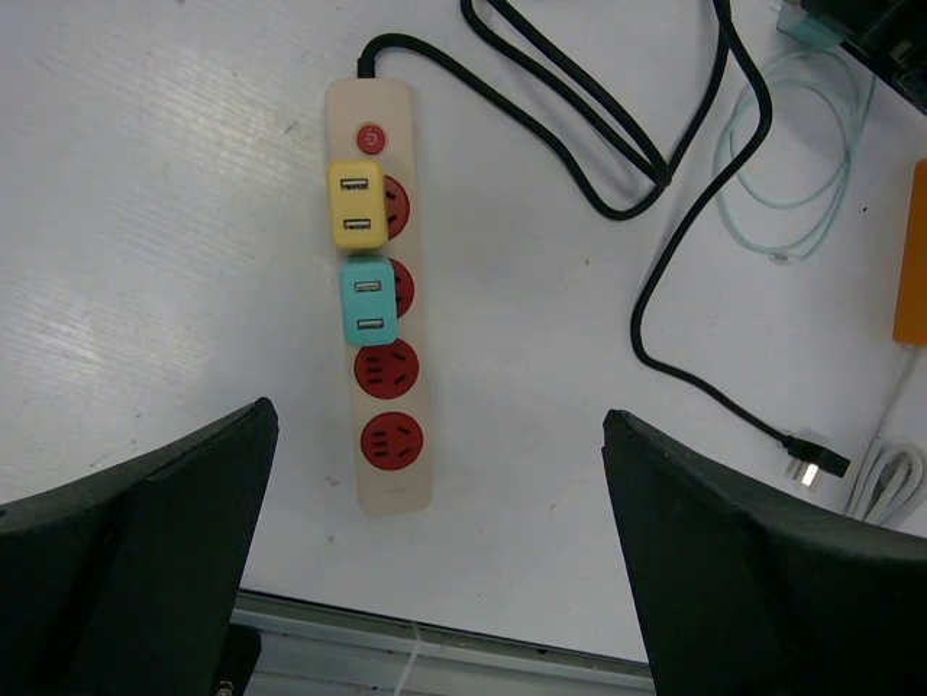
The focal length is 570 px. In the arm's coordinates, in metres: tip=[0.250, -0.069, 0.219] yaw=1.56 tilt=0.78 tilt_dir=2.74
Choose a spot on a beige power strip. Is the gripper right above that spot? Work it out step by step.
Beige power strip: pixel (368, 112)
Going straight down, the gripper lands at: (351, 341)
Offset right in the image ≈ 0.018 m
Offset up in the image ≈ 0.116 m
Image right, in the arm's axes = (cos(yaw), sin(yaw)) = (cos(1.56), sin(1.56)) = (0.011, 1.000)
Image up, in the arm's axes = (-sin(yaw), cos(yaw)) = (-1.000, 0.011)
Move = offset right * image right + offset up * image up = 0.018 * (0.011, 1.000) + 0.116 * (-1.000, 0.011) = (-0.116, 0.019) m
New position = tip + move = (0.250, -0.069) + (-0.116, 0.019) = (0.134, -0.050) m
Distance to move = sqrt((-0.116)^2 + 0.019^2) = 0.118 m
Lined up (within 0.02 m)? 0.118 >= 0.02, so no
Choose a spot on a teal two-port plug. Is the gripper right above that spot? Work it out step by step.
Teal two-port plug: pixel (368, 276)
Going straight down, the gripper lands at: (351, 341)
Offset right in the image ≈ 0.008 m
Offset up in the image ≈ 0.032 m
Image right, in the arm's axes = (cos(yaw), sin(yaw)) = (cos(1.56), sin(1.56)) = (0.011, 1.000)
Image up, in the arm's axes = (-sin(yaw), cos(yaw)) = (-1.000, 0.011)
Move = offset right * image right + offset up * image up = 0.008 * (0.011, 1.000) + 0.032 * (-1.000, 0.011) = (-0.032, 0.008) m
New position = tip + move = (0.250, -0.069) + (-0.032, 0.008) = (0.218, -0.061) m
Distance to move = sqrt((-0.032)^2 + 0.008^2) = 0.033 m
Lined up (within 0.02 m)? 0.033 >= 0.02, so no
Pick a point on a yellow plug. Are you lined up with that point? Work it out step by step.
Yellow plug: pixel (355, 181)
Going straight down, the gripper lands at: (351, 341)
Offset right in the image ≈ 0.002 m
Offset up in the image ≈ 0.075 m
Image right, in the arm's axes = (cos(yaw), sin(yaw)) = (cos(1.56), sin(1.56)) = (0.011, 1.000)
Image up, in the arm's axes = (-sin(yaw), cos(yaw)) = (-1.000, 0.011)
Move = offset right * image right + offset up * image up = 0.002 * (0.011, 1.000) + 0.075 * (-1.000, 0.011) = (-0.075, 0.003) m
New position = tip + move = (0.250, -0.069) + (-0.075, 0.003) = (0.175, -0.066) m
Distance to move = sqrt((-0.075)^2 + 0.003^2) = 0.075 m
Lined up (within 0.02 m)? 0.075 >= 0.02, so no
